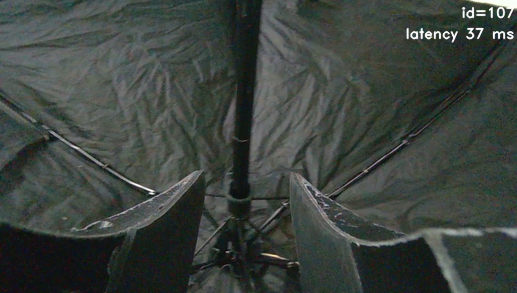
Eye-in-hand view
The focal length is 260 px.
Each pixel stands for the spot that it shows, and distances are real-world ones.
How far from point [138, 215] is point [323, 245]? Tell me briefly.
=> approx 6.0cm
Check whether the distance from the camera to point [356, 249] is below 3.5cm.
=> No.
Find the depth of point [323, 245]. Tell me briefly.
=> Roughly 7.2cm from the viewpoint.
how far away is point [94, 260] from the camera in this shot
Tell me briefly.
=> Estimated at 5.1cm.
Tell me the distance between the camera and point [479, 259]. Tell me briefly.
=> Roughly 3.2cm.
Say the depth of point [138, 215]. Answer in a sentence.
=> It's about 8.7cm away.
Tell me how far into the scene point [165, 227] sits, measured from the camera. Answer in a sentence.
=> Its depth is about 8.5cm.
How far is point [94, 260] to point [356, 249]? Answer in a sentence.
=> That's roughly 5.1cm.
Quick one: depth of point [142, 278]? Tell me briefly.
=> 7.0cm, roughly.
